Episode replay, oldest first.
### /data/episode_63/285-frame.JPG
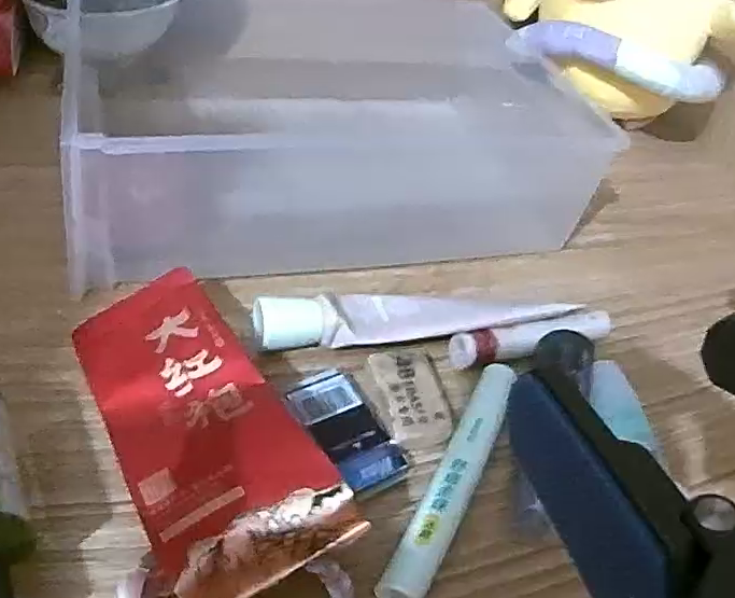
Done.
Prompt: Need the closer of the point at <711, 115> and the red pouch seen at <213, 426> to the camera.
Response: The red pouch seen at <213, 426>.

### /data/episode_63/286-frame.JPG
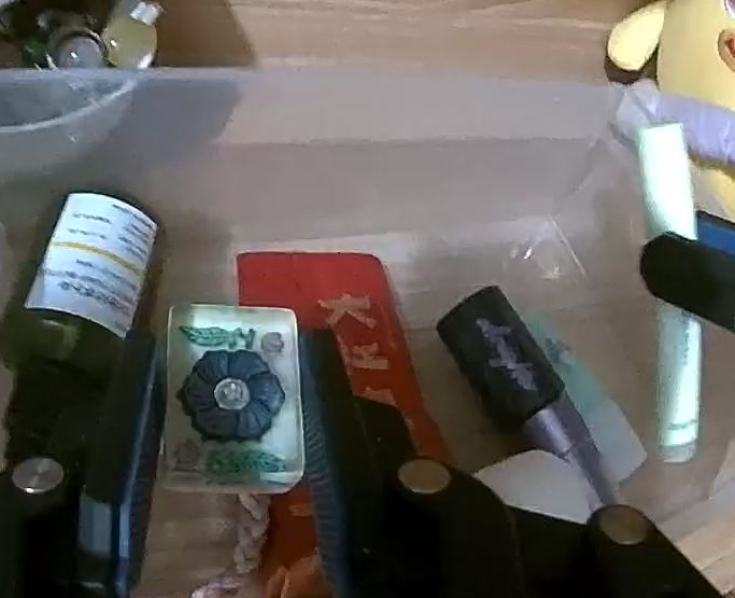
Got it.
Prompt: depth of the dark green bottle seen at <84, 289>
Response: 15.7 cm.

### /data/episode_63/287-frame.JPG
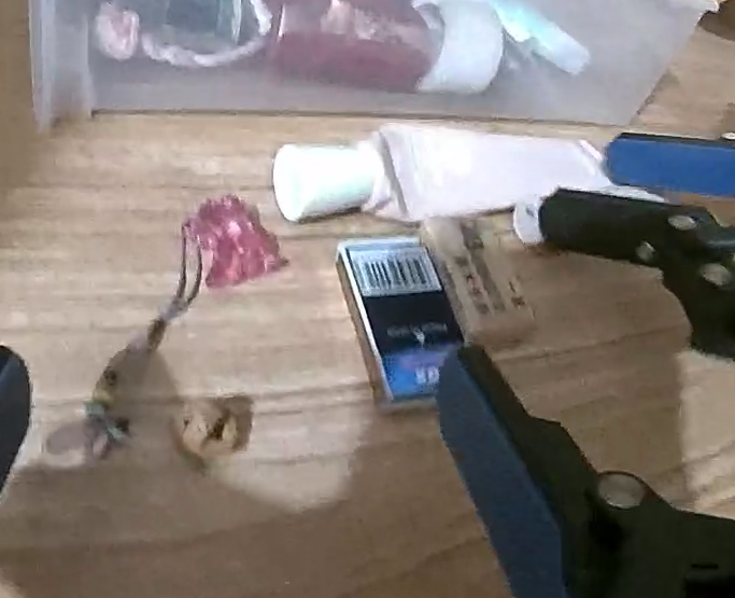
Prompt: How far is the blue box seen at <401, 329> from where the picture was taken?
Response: 17.4 cm.

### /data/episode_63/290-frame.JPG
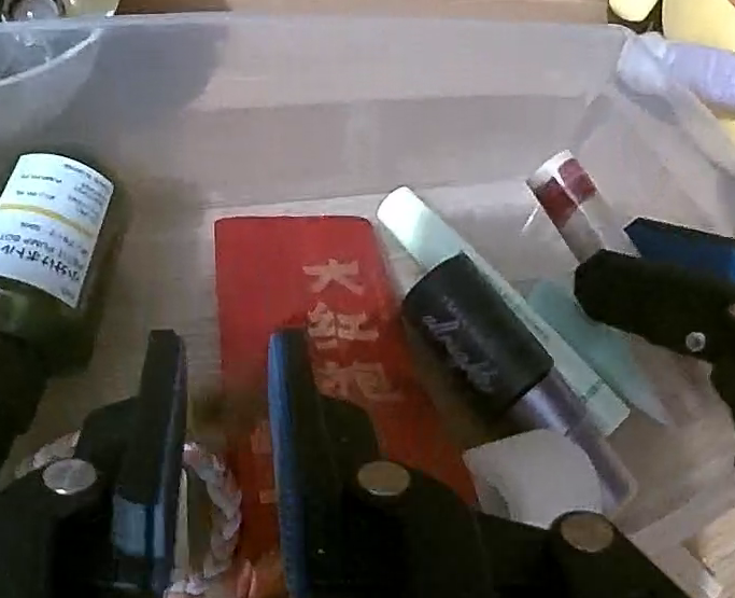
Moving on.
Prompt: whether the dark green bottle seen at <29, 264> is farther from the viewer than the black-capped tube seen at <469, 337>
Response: No.

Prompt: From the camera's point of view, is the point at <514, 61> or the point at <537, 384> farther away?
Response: The point at <514, 61>.

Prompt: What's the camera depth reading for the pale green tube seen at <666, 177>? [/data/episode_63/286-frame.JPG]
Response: 17.4 cm.

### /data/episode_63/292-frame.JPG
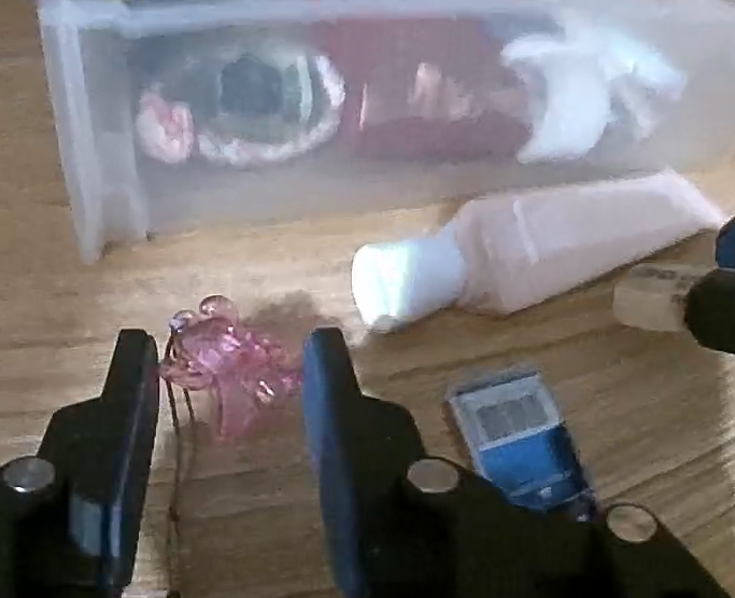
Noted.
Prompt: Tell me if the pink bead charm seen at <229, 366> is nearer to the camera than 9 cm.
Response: No.

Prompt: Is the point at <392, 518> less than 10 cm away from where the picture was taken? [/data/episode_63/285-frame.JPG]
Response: No.

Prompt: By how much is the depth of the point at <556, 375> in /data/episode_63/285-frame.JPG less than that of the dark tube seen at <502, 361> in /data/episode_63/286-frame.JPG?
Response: 9.1 cm.

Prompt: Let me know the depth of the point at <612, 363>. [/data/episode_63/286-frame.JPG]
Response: 26.0 cm.

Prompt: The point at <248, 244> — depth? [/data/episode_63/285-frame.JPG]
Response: 26.8 cm.

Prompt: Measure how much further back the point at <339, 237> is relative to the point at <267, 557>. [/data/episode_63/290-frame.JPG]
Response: 8.7 cm.

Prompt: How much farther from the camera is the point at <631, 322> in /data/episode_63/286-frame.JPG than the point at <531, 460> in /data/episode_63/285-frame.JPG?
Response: 15.7 cm.

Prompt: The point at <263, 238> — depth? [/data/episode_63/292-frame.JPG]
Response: 18.1 cm.

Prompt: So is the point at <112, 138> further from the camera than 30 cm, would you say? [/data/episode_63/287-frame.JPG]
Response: No.

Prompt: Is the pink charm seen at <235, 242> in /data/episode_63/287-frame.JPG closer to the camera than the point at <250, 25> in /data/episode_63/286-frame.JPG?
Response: Yes.

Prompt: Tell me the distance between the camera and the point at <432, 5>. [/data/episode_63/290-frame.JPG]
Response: 31.5 cm.

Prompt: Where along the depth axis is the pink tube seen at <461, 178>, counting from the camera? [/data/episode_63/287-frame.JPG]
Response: 20.8 cm.

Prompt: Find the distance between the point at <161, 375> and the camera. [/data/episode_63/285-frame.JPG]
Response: 21.9 cm.

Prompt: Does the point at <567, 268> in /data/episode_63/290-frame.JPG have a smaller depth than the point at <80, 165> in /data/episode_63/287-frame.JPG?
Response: No.

